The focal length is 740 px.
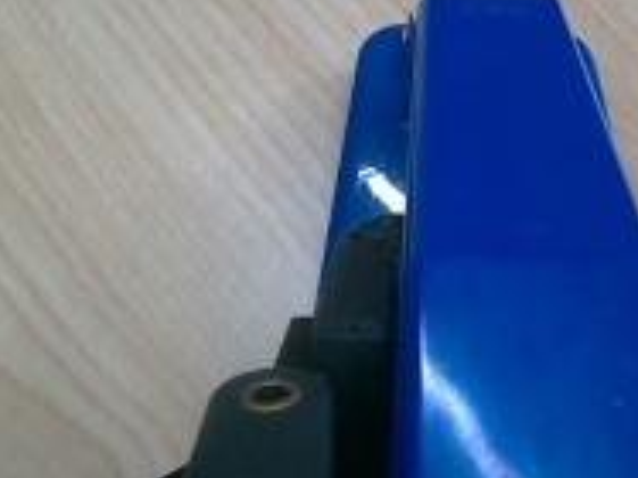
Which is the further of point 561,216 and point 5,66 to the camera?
point 5,66

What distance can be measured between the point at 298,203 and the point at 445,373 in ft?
0.257

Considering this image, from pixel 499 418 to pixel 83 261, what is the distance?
3.64 inches

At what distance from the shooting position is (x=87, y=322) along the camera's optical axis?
5.15 inches

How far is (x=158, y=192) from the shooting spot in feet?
0.477

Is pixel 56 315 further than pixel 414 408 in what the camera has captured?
Yes

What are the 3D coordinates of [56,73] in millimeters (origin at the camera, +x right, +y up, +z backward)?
(-53, 34, -162)

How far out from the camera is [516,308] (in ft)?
0.239

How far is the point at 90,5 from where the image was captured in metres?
0.174

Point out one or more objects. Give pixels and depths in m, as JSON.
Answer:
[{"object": "stapler", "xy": [520, 278], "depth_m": 0.075}]

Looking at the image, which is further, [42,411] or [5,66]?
[5,66]

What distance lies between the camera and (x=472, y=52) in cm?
10.7

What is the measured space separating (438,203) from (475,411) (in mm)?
26

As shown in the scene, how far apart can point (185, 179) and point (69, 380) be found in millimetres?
43

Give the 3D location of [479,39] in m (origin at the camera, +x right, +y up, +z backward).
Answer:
(0.025, 0.030, -0.111)

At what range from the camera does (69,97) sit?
158 millimetres

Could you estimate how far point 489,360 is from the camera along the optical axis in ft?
0.228

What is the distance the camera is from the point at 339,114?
6.12 inches
